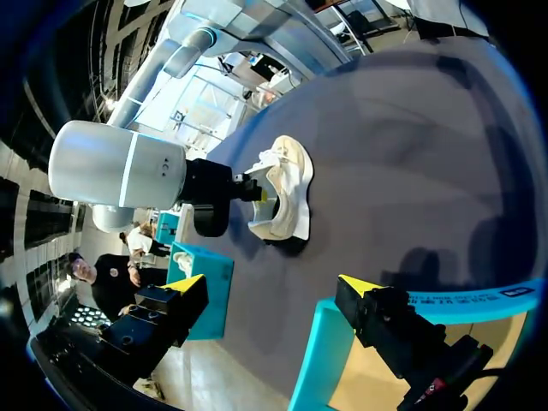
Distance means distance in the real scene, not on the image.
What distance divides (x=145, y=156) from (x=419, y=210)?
1.267ft

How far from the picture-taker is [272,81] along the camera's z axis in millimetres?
2078

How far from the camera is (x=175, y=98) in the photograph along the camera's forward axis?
1.61m

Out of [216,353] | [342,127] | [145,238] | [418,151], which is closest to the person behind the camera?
[418,151]

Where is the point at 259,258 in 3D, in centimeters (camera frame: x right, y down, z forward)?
(-3.4, 13.0, 47.6)

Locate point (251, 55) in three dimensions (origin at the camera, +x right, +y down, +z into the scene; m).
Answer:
(-0.325, -2.376, 2.012)

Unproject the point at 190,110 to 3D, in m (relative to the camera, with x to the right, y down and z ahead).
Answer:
(-1.667, -2.032, 3.008)

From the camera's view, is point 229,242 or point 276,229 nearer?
point 276,229

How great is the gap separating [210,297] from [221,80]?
3.91 m

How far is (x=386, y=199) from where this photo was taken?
0.27 metres

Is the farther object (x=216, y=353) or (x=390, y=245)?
(x=216, y=353)

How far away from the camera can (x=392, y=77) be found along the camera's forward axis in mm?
285

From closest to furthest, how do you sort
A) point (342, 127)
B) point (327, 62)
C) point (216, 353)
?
point (342, 127) < point (216, 353) < point (327, 62)

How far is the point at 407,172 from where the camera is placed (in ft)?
0.81

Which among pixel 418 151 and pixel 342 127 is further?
pixel 342 127

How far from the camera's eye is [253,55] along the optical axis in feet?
6.61

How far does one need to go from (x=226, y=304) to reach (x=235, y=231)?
0.25 metres

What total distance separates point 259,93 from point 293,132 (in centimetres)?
231.8

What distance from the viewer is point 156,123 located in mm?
1583

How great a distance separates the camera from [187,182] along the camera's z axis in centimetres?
22.2

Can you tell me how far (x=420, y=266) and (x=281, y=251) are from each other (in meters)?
0.31

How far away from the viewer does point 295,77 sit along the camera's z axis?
1.87 m

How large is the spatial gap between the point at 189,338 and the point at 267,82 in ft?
9.92
